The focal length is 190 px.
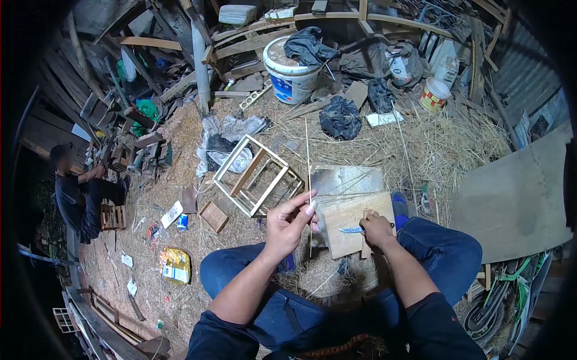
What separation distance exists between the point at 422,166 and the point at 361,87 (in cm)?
60.8

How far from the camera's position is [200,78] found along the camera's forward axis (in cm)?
90.0

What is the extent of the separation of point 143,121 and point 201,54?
1.766 ft

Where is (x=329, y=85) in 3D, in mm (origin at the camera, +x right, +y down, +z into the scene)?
(204, -604, 995)

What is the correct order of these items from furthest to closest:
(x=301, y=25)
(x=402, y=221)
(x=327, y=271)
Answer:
(x=301, y=25), (x=327, y=271), (x=402, y=221)

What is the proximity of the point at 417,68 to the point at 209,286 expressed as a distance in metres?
1.59

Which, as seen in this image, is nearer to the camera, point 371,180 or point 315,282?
point 371,180

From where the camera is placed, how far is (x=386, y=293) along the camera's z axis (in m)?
0.44

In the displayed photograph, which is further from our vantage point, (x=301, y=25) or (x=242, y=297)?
(x=301, y=25)

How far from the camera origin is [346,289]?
2.431 feet

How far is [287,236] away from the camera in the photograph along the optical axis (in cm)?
30.8

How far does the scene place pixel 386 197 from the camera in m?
0.66

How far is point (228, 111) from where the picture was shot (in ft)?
3.63

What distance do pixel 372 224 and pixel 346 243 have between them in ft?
0.46

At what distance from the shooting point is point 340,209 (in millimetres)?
642

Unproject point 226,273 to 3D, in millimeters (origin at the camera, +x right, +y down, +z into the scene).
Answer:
(-167, 214, 389)

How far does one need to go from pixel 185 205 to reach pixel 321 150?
847 millimetres

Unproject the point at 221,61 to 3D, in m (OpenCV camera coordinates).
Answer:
(-0.545, -0.917, 1.066)

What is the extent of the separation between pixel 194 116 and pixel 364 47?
1277mm

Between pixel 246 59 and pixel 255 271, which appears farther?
pixel 246 59

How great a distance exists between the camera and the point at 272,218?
1.037ft

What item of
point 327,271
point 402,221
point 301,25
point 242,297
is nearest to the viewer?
point 242,297

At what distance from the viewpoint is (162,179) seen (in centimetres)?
103.8
